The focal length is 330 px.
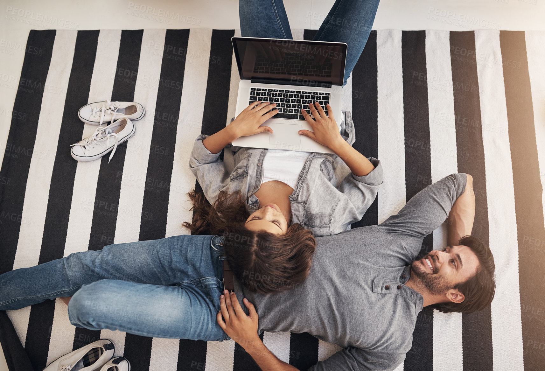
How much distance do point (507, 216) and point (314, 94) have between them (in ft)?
3.48

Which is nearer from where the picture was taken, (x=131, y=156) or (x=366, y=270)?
(x=366, y=270)

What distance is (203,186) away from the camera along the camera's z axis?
1.49 meters

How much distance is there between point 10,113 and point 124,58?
0.66m

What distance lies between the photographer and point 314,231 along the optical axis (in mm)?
1372

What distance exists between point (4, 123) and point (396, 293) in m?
2.06

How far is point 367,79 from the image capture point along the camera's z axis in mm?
1676

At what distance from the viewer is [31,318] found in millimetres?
1507

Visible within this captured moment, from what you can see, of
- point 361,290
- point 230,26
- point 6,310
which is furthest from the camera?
point 230,26

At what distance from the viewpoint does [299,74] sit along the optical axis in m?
1.40

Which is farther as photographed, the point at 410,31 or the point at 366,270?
the point at 410,31

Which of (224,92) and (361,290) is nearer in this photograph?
(361,290)

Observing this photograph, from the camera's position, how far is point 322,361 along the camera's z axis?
130cm

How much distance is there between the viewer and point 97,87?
173 centimetres

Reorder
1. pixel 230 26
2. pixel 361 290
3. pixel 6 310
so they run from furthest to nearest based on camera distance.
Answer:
pixel 230 26 > pixel 6 310 > pixel 361 290

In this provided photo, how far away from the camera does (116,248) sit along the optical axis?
137 cm

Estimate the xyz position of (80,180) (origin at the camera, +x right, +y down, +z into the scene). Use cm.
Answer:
(-95, -3, 163)

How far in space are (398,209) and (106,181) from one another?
4.69 feet

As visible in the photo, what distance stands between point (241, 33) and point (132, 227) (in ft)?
3.49

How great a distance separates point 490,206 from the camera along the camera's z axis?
5.03 feet

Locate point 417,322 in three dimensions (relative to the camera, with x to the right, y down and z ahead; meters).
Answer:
(0.64, 0.61, 1.46)

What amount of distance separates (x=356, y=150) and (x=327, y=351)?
0.91m

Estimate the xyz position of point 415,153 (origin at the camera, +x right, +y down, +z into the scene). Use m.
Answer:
(0.70, -0.16, 1.60)
